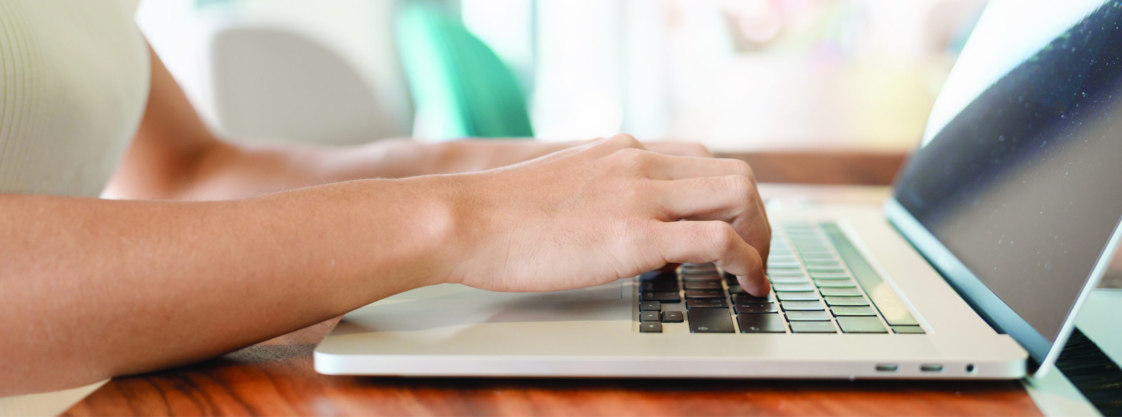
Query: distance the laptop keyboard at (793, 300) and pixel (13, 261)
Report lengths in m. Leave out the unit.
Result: 0.278
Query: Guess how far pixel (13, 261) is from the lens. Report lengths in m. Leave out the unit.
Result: 0.269
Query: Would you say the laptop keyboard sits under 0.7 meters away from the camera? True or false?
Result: true
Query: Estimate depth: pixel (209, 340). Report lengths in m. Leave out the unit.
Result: 0.294
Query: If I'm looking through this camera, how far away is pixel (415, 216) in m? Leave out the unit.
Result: 0.314
